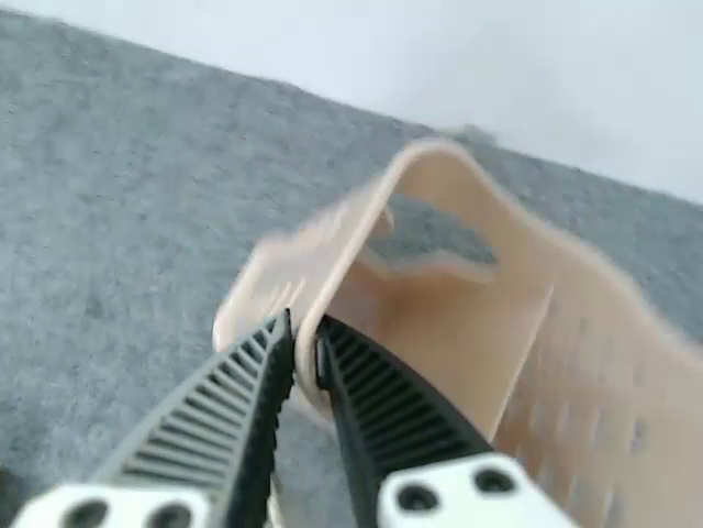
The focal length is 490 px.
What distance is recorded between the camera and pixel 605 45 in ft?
1.03

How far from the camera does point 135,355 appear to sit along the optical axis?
299 millimetres

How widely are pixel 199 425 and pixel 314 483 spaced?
0.21 metres

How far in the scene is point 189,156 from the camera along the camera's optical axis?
14.03 inches

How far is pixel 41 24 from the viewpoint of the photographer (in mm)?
385

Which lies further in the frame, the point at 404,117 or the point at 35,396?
the point at 404,117

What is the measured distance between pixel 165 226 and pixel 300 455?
174 millimetres

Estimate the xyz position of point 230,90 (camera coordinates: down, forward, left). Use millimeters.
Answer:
(-135, 379, 92)

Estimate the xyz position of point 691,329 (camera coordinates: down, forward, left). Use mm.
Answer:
(41, 336, -230)

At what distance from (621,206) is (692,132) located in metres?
0.07

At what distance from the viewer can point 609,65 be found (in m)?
0.33

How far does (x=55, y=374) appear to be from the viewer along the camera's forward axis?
0.29 meters

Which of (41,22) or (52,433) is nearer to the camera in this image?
(52,433)

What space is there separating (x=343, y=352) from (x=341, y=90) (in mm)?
321

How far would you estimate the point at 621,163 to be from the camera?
15.29 inches

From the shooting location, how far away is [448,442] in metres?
0.09
